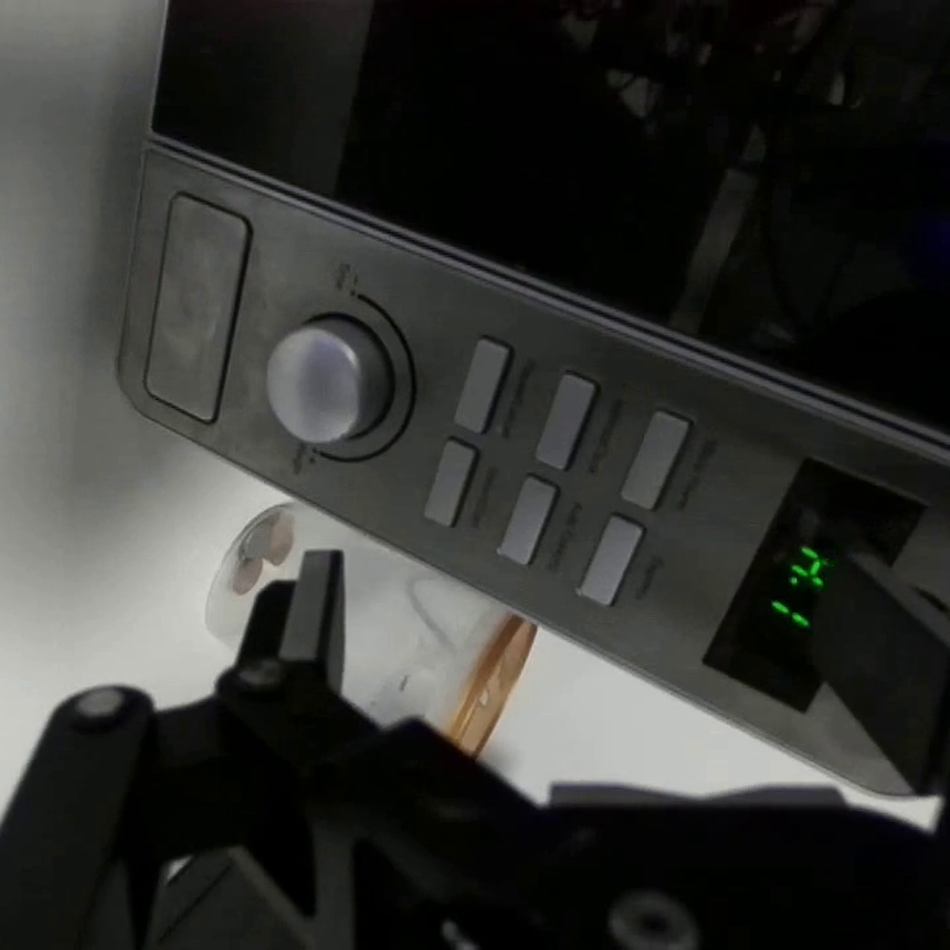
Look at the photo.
For the round knob at (323,384), the width is 3.2 cm.
Comparing the display at (789,589) with the flat key at (198,308), the nearer to the camera is the display.
The real-world length of the flat key at (198,308) comes to approximately 5.8 cm.
The picture puts the round knob at (323,384) at a depth of 23.7 cm.
